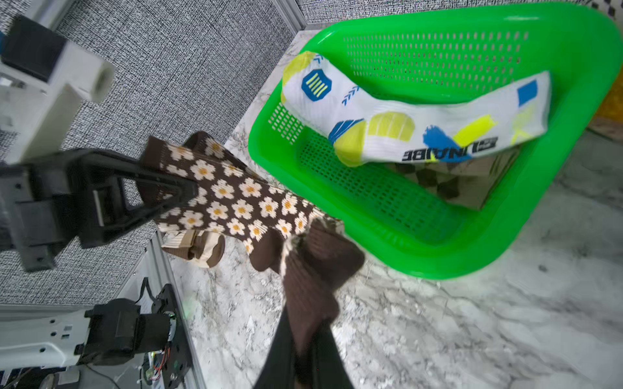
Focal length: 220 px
How far does the surface at [453, 312] lie from the point of view of this shot?
0.232 meters
camera to the surface at [416, 377] distance pls
0.228 meters
whether the surface at [526, 101] is farther from the viewer than the surface at [441, 174]
no
Taking depth into account, what's the distance between the surface at [416, 377] and the surface at [415, 111]?
0.280 meters
Which is nearer to us in this shot, the surface at [180, 344] or the surface at [344, 157]?
the surface at [344, 157]
How far from the camera would you say the surface at [415, 111] is?
0.275 meters
